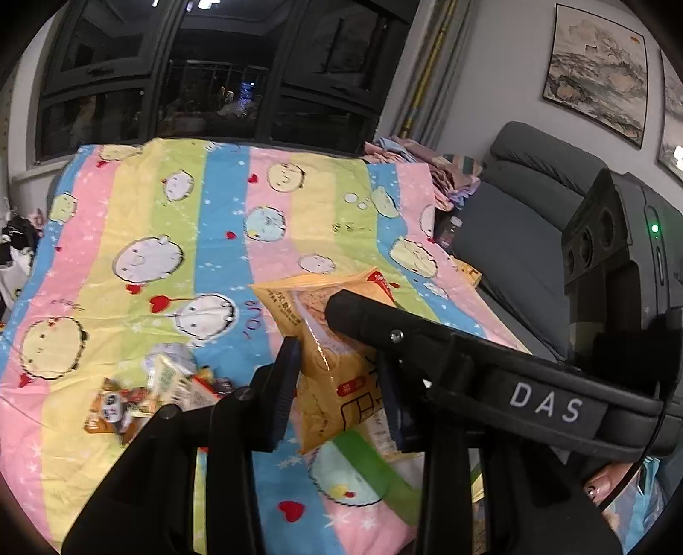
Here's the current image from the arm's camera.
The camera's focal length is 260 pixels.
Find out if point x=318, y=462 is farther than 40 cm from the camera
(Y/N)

N

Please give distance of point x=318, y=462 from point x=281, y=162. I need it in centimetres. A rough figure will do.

About 67 cm apart.

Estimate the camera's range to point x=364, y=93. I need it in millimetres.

1195 mm from the camera.

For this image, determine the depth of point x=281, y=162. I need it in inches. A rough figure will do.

Around 25 in.

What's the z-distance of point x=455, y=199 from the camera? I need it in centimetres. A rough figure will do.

Close to 82 cm.

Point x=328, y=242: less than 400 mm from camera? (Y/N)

N

